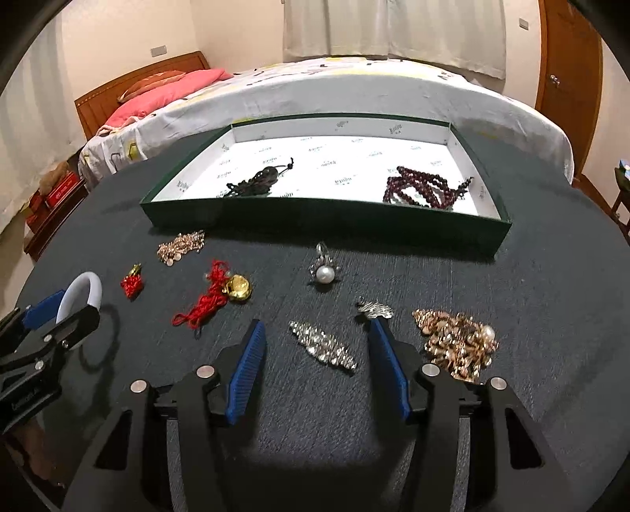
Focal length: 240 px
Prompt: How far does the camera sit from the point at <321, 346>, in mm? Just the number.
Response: 123

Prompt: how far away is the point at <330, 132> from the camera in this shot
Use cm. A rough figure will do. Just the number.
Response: 30

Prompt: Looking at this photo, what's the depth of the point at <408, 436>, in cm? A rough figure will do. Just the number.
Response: 9

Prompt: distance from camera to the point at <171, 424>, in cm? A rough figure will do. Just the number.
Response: 10

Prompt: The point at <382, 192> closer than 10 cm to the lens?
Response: no

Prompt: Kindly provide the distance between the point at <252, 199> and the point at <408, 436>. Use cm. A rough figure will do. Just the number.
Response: 17

